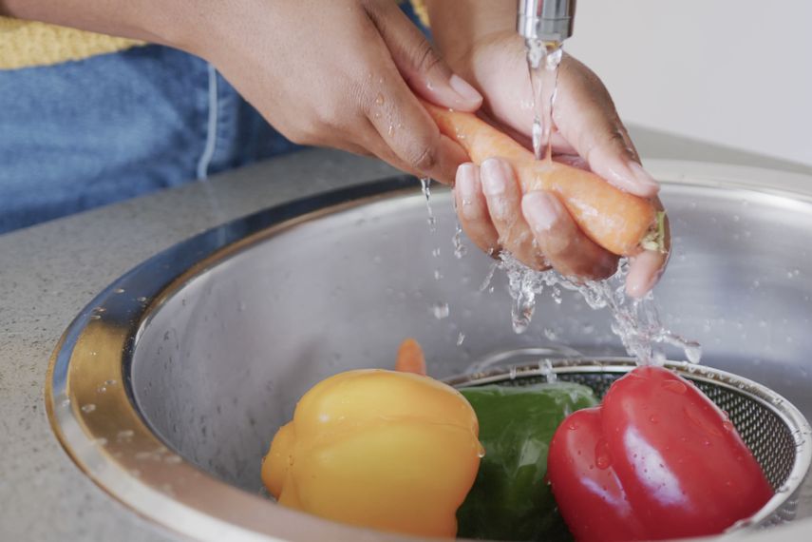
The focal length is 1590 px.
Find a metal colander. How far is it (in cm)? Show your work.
Position in the image: (727, 392)
Edges: (446, 379), (809, 454)
Size in the image = √((809 − 446)² + (454 − 379)²) = 371 px
True size ≈ 17.9 cm
Distance = focal length × true size ÷ size in the image = 1590 × 17.9 ÷ 371 = 76.7 cm
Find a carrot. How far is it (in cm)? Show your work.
Position in the image: (567, 183)
Edges: (424, 104), (664, 245)
Size in the image = √((664 − 424)² + (245 − 104)²) = 278 px
True size ≈ 13.0 cm
Distance = focal length × true size ÷ size in the image = 1590 × 13.0 ÷ 278 = 74.4 cm
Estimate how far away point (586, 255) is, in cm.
75.6
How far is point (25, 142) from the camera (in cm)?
92.1
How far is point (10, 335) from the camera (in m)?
0.748
